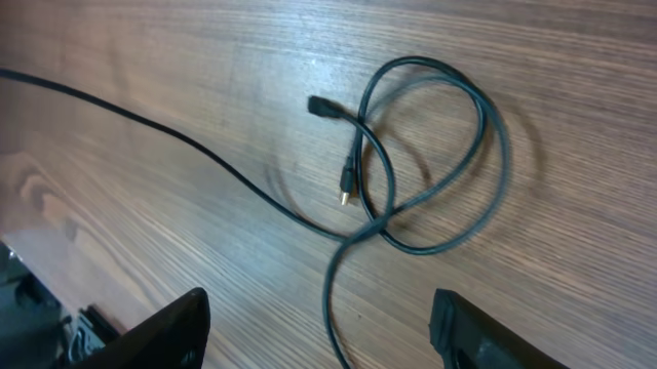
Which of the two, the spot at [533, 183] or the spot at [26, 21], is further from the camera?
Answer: The spot at [26, 21]
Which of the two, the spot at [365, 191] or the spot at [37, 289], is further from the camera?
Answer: The spot at [37, 289]
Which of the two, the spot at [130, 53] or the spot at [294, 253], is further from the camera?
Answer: The spot at [130, 53]
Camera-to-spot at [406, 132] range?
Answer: 25.8 cm
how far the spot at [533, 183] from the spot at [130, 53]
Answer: 47.1 cm
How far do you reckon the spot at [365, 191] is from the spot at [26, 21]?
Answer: 67.9 cm
